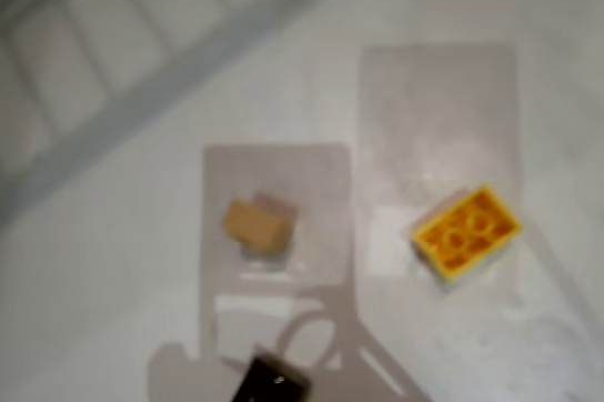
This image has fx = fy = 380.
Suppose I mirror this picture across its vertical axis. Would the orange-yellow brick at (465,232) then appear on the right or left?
left
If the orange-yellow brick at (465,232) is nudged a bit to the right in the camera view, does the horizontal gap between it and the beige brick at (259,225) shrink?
no
